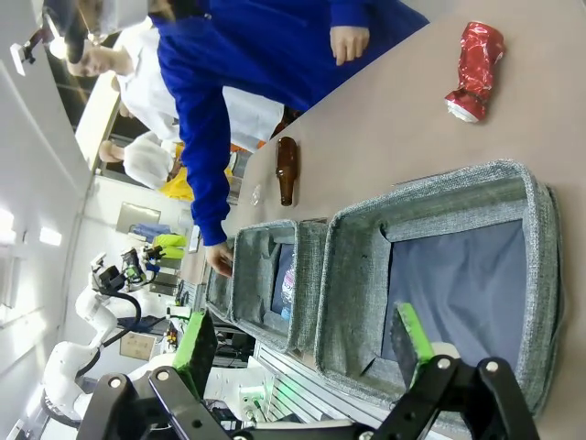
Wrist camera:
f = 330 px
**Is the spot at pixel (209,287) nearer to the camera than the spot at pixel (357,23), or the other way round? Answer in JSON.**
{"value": "spot at pixel (357,23)"}

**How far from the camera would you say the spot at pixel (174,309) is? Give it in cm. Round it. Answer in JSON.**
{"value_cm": 243}

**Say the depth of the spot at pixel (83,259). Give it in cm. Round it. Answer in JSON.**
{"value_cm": 466}

